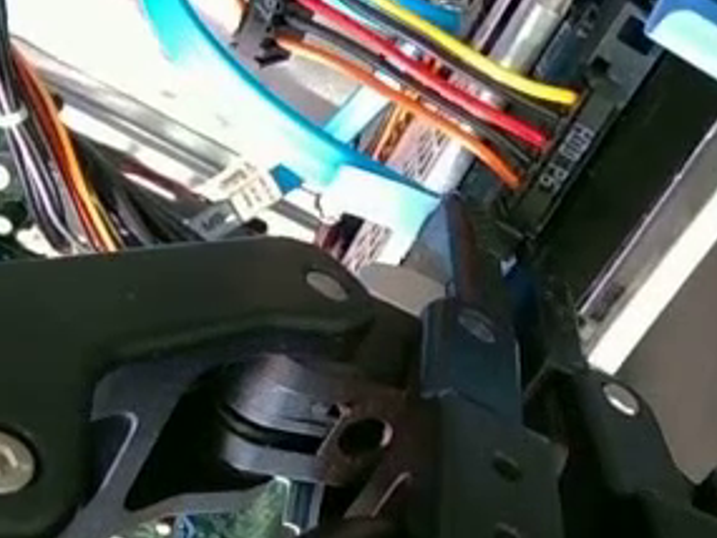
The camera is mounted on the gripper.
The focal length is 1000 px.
**Question:** closest to cam between the disk @ x=594, y=111 and the spot at pixel x=554, y=536?
Options: the spot at pixel x=554, y=536 | the disk @ x=594, y=111
**Answer:** the spot at pixel x=554, y=536

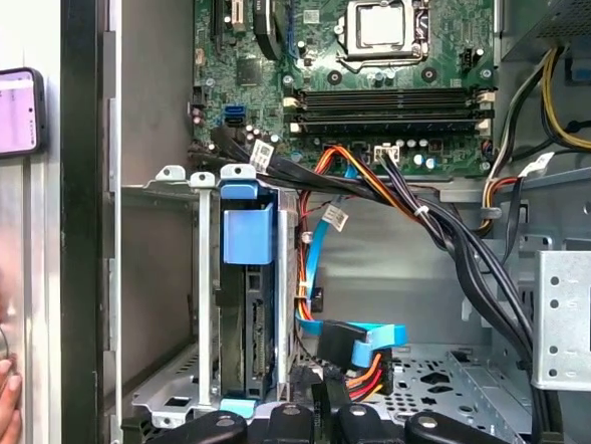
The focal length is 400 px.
**Question:** closest to cam between the spot at pixel x=164, y=335 and the phone @ x=7, y=114?
Options: the spot at pixel x=164, y=335 | the phone @ x=7, y=114
**Answer:** the spot at pixel x=164, y=335

